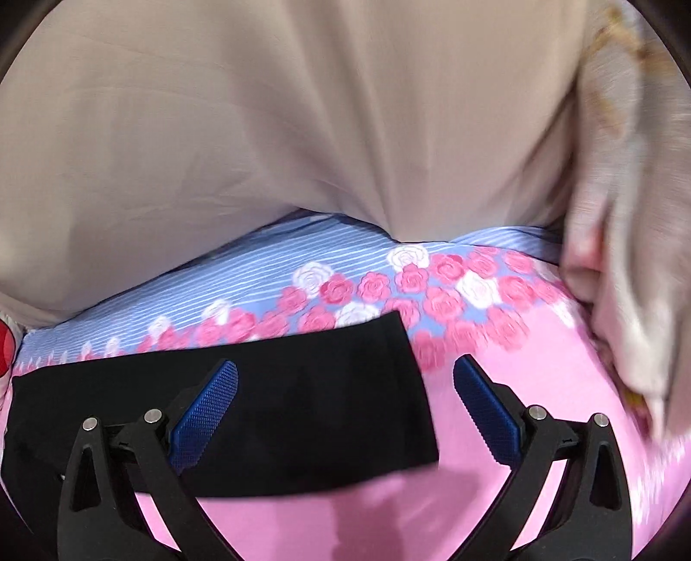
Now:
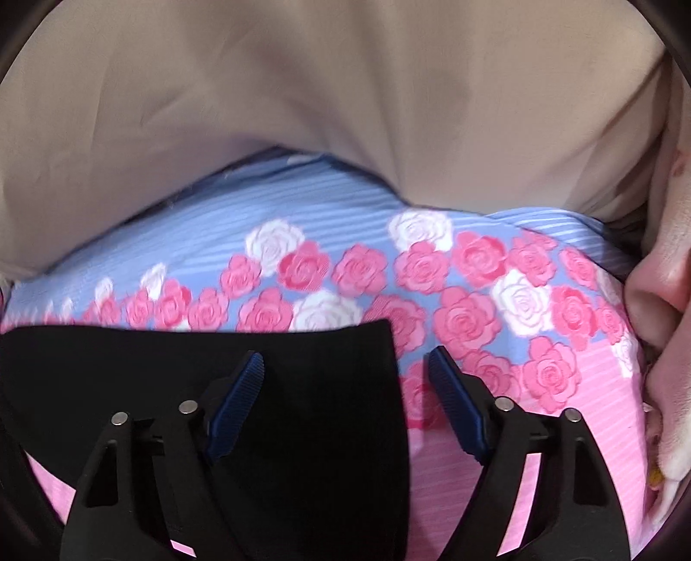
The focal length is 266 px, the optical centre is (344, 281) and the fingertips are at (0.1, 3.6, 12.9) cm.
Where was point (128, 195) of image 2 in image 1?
[189, 248]
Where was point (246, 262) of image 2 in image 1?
[295, 291]
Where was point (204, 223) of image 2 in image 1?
[253, 267]
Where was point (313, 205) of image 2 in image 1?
[335, 249]
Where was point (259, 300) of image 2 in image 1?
[310, 314]
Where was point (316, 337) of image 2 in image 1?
[351, 329]
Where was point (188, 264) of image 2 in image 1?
[249, 297]
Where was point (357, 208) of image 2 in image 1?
[365, 249]
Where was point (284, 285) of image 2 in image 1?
[325, 302]
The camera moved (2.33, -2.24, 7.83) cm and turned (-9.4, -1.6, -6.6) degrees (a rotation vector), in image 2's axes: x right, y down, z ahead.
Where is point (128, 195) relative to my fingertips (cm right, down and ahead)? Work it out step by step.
Same point in image 1: (189, 248)
Lens distortion: too large to triangulate
Depth ~ 13.9 cm
Right of the camera ~ -15.8 cm
Down from the camera ~ -6.3 cm
Offset = (right, down, depth) - fingertips = (-15.8, -6.3, 13.9) - (0.1, 3.6, 12.9) = (-15.9, -9.9, 1.0) cm
Between the fingers? no
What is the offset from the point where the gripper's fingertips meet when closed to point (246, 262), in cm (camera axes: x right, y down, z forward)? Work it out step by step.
Same point in image 1: (295, 291)
Lens distortion: small
With the camera's turn undone = (295, 291) rotated by (9.4, 1.6, 6.6) degrees = (304, 242)
Shift in x = 304 - 246 = 58 px
Pixels from centre = 304 - 344 = -40 px
Depth = (focal length * move right - pixels from centre * move ahead) / shift = (266 * 2.33 - (-40) * 7.83) / 58 = (619.78 - (-313.2)) / 58 = 932.98 / 58 = 16.1 cm
Right of the camera ~ -6.2 cm
Down from the camera ~ -1.2 cm
Offset = (right, down, depth) - fingertips = (-6.2, -1.2, 16.1) - (0.1, 3.6, 12.9) = (-6.3, -4.8, 3.2) cm
Between the fingers? no
